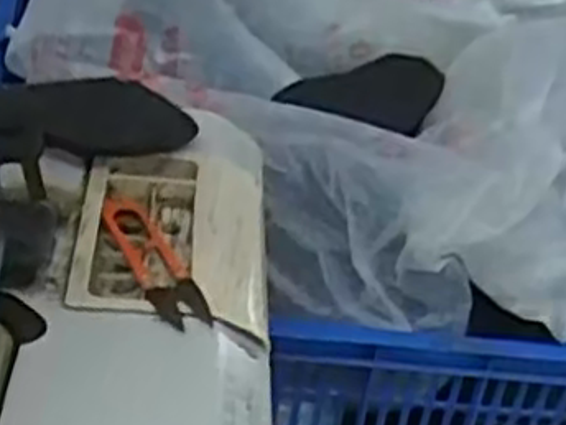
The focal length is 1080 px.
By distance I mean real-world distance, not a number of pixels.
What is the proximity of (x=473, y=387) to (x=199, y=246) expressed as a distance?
286 millimetres

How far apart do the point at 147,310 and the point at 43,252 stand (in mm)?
68

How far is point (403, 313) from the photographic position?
0.760 metres

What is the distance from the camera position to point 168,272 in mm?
558

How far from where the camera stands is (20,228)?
0.557 m

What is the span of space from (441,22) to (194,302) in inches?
17.72

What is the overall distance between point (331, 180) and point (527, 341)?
17.3 cm

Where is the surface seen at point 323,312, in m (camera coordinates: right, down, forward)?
(0.028, 0.068, 0.744)

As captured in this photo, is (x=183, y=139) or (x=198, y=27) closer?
(x=183, y=139)

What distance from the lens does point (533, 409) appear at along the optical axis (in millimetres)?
786

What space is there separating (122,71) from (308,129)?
0.657 ft

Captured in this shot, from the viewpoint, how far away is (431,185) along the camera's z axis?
72.6cm

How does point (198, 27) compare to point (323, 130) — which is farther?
point (198, 27)

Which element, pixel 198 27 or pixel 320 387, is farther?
pixel 198 27

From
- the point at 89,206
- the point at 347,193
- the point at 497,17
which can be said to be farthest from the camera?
the point at 497,17

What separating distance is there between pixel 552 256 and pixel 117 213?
31.3 cm

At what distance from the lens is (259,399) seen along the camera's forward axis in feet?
1.663

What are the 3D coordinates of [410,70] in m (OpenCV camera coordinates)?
(0.101, -0.112, 0.867)

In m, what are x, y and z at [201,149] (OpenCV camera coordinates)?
(-0.048, -0.037, 0.633)

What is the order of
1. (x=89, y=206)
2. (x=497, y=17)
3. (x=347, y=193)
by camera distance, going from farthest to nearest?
(x=497, y=17)
(x=347, y=193)
(x=89, y=206)

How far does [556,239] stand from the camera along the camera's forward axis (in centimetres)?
74.2

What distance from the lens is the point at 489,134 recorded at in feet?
2.369

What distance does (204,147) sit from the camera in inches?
24.99
